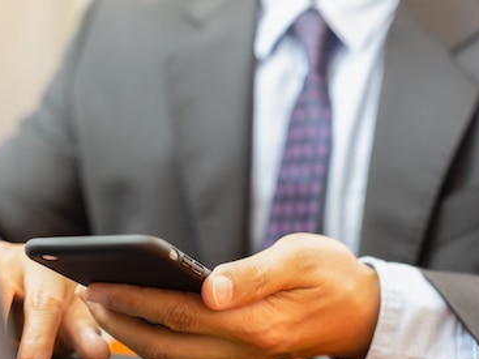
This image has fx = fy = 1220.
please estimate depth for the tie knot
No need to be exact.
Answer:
~101 cm
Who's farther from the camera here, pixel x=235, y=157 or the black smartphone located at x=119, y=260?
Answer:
pixel x=235, y=157
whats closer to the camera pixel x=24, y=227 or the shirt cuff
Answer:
the shirt cuff
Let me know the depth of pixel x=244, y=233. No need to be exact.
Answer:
~101 cm
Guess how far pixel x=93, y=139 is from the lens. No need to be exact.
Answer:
~109 cm
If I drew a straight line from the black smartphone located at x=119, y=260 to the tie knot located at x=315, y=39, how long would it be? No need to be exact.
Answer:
~49 cm
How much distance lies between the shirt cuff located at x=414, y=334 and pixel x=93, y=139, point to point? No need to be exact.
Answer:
~45 cm
